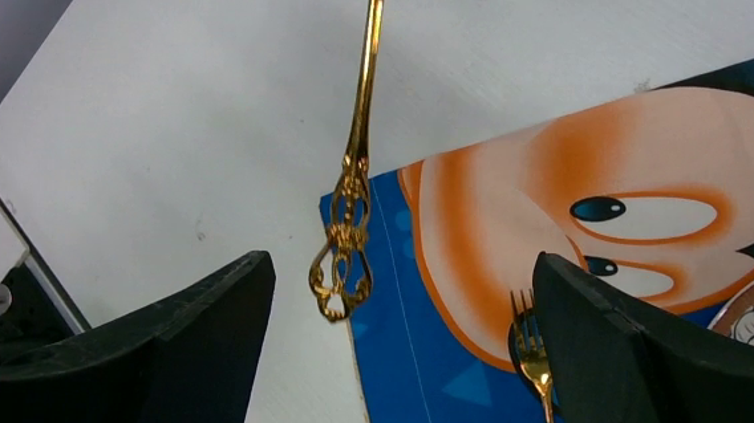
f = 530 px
Input: If the goal is clearance from the gold fork at pixel <530, 346>, is the correct sideways move for the gripper right or left?
Output: Left.
Input: Will the fingertips go beyond the gold fork at pixel <530, 346> if the gripper is pushed forward 15 cm? (yes/no)
Output: Yes.
